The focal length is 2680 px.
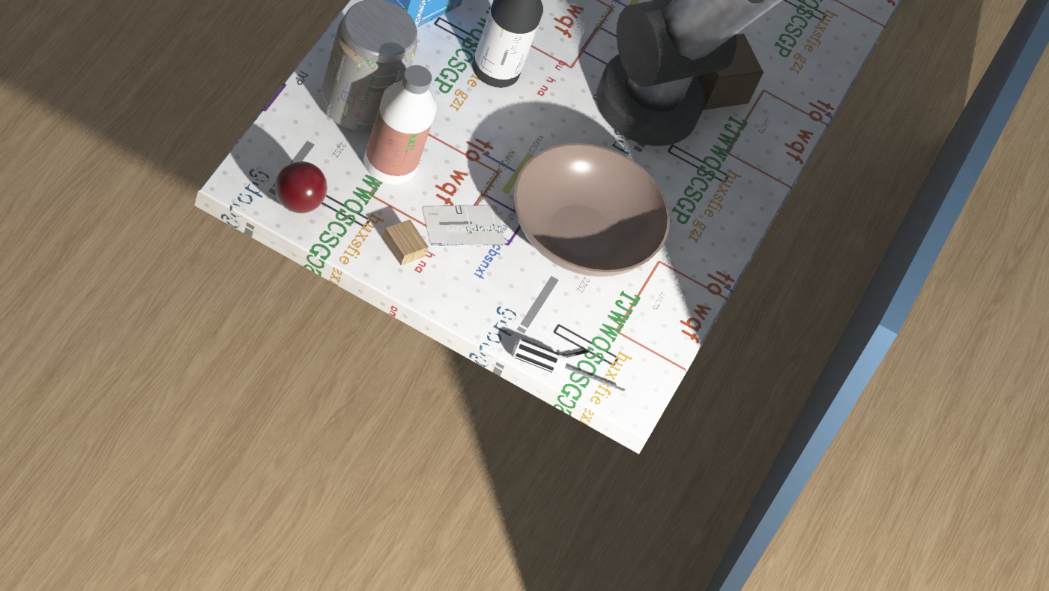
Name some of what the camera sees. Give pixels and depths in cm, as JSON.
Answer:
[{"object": "block", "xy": [405, 242], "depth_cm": 291.2}, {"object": "bowl", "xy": [590, 209], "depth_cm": 302.0}]

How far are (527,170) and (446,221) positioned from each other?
0.107m

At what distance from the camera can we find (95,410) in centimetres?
355.7

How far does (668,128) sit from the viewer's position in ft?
10.104

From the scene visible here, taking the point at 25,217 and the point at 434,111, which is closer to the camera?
the point at 434,111

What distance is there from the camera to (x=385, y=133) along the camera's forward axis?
9.574ft

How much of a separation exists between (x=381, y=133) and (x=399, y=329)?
33.75 inches

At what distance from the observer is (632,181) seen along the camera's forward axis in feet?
9.921

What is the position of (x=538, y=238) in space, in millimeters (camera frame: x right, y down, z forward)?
(15, -63, 2970)

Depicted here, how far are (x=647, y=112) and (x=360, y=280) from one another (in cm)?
42.0

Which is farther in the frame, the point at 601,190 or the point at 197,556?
the point at 197,556

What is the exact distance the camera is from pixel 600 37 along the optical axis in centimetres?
318.4

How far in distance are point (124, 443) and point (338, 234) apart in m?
0.745

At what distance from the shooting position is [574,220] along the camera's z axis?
300.5 cm

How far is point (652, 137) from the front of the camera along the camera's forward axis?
3086 millimetres

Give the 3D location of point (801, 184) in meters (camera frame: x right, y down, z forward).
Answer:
(0.422, -0.170, 4.090)

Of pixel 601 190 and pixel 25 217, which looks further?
pixel 25 217

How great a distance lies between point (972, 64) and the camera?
4.328m
